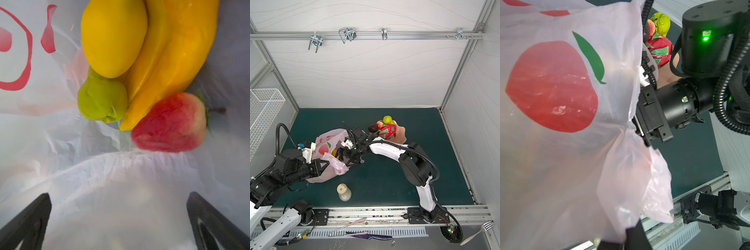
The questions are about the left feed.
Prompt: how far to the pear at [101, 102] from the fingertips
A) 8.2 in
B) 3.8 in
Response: B

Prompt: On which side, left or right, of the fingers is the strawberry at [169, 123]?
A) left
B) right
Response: B

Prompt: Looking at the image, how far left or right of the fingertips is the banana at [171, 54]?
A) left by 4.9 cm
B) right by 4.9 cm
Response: B

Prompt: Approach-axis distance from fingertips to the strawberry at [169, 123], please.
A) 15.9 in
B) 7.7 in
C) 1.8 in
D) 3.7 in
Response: C

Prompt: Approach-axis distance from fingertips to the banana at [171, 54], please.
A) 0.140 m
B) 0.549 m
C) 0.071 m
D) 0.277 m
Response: C

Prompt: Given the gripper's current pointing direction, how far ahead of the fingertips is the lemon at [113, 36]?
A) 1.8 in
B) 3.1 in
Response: B

